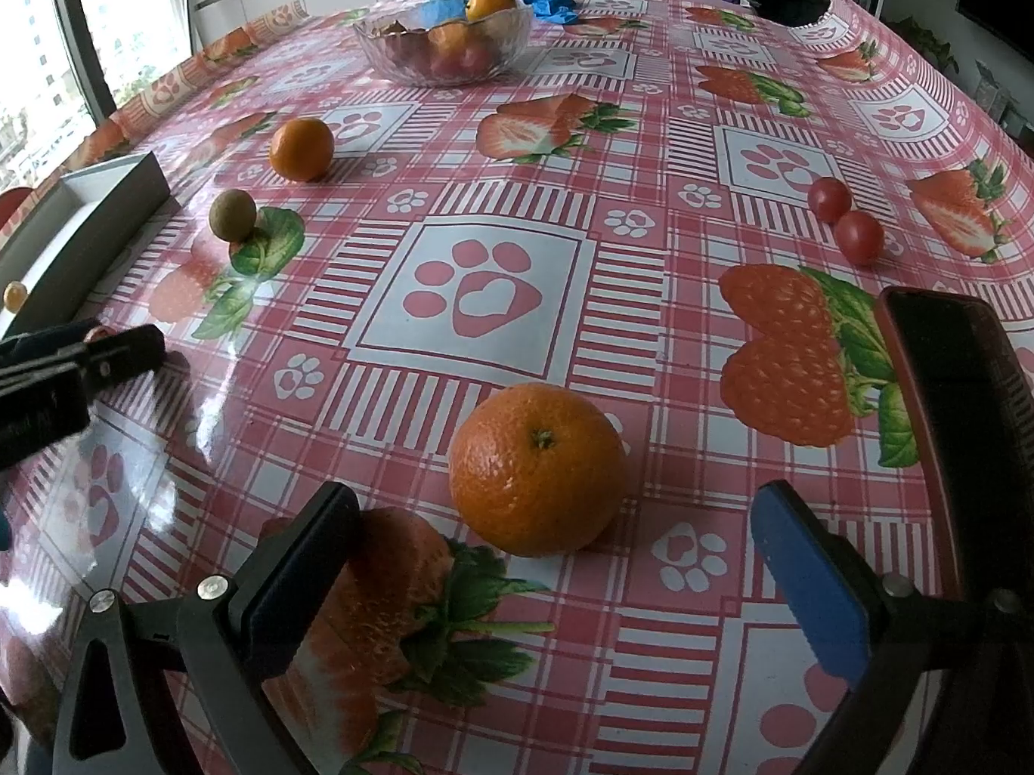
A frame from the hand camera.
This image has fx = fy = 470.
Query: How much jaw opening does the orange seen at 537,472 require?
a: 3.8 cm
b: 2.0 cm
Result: a
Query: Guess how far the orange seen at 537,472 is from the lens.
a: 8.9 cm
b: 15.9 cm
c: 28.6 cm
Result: a
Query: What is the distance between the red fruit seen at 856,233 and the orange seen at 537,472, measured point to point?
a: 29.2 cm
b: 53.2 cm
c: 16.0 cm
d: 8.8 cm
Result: c
